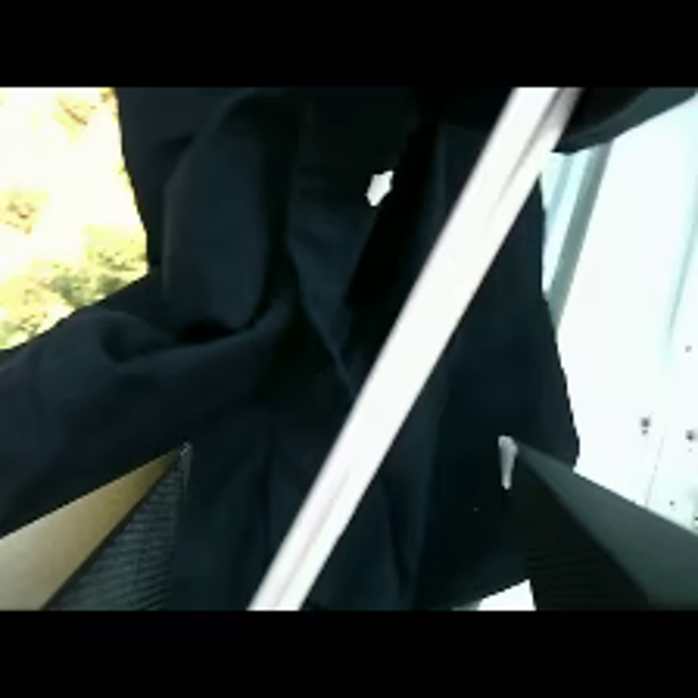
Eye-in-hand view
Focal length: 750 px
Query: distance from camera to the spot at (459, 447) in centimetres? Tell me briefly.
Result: It's roughly 40.8cm from the lens.
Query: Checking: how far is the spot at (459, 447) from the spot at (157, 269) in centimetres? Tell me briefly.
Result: approx 18.5cm
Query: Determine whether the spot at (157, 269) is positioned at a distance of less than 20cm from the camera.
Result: No
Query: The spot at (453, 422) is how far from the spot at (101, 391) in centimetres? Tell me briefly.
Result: It comes to 20.2cm.
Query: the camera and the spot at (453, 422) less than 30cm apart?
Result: No
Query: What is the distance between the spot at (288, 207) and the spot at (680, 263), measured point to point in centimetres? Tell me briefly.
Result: That's roughly 29.8cm.
